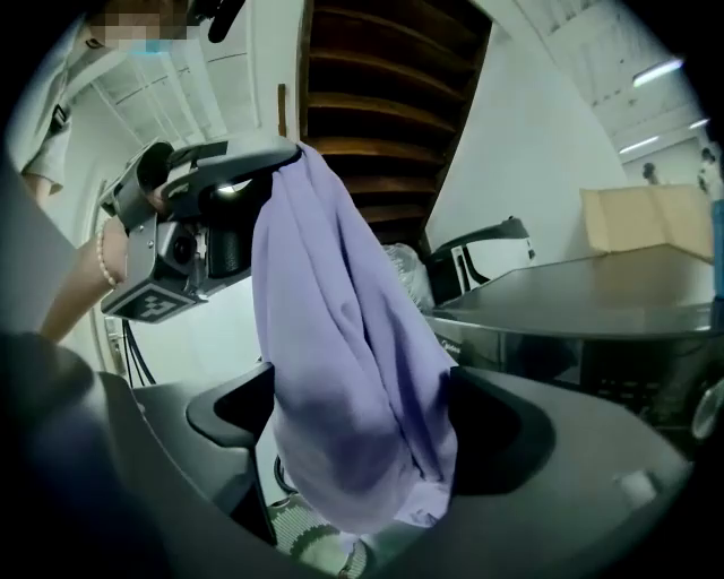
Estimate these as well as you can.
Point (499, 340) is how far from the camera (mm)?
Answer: 187 millimeters
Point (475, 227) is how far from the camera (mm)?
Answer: 1188 millimeters
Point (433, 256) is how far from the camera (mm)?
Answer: 1104 millimeters
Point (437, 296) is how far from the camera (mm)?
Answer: 1140 millimeters
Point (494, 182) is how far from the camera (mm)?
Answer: 921 millimeters
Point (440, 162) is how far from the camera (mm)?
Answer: 1165 millimeters
